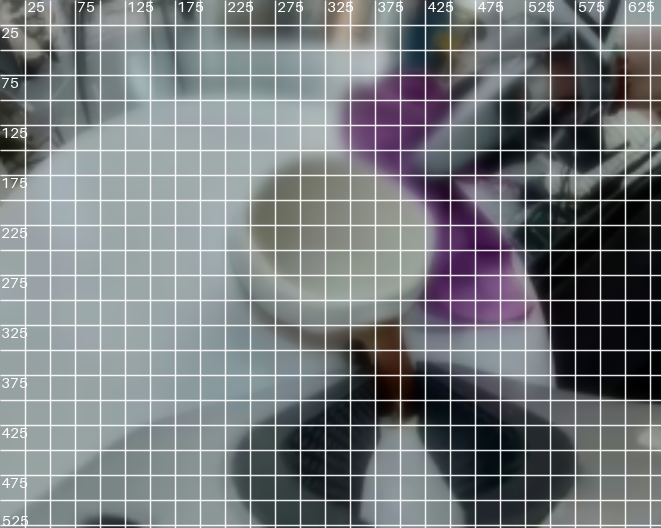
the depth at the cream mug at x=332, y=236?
That's 0.147 m.
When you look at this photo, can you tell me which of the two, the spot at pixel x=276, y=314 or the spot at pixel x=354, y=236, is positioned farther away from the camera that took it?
The spot at pixel x=354, y=236 is further.
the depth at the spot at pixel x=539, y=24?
Depth: 0.072 m.
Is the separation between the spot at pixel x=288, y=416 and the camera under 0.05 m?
No.
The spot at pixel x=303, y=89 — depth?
I'd say 1.871 m.
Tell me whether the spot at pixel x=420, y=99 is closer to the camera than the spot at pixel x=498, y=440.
No.
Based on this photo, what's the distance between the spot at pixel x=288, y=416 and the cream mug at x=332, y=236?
Close to 0.097 m.
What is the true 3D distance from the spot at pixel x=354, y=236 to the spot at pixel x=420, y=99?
Roughly 0.091 m.
